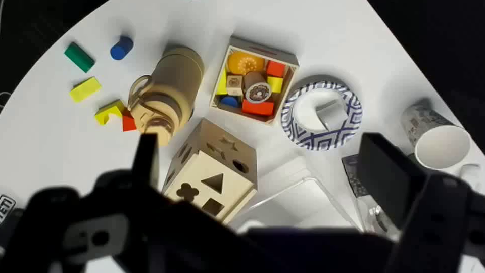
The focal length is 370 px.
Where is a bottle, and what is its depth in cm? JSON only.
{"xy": [160, 101], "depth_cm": 53.8}
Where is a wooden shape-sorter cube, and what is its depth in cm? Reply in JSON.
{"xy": [212, 168], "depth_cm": 69.7}
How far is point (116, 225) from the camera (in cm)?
11.4
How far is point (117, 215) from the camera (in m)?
0.107
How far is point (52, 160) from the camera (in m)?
0.943
